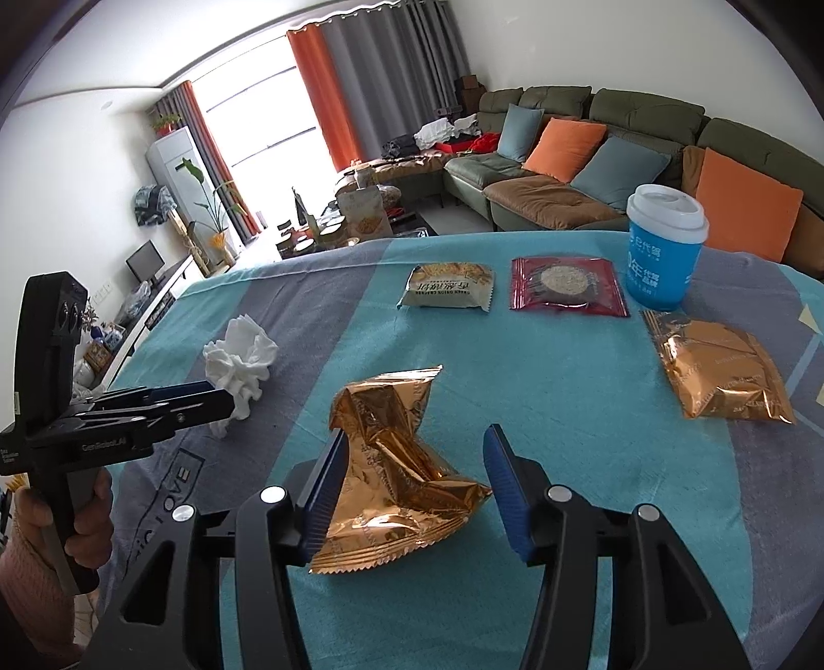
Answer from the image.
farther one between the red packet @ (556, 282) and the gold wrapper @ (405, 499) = red packet
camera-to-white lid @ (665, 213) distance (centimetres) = 13
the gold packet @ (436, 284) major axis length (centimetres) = 6
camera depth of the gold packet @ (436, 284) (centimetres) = 22
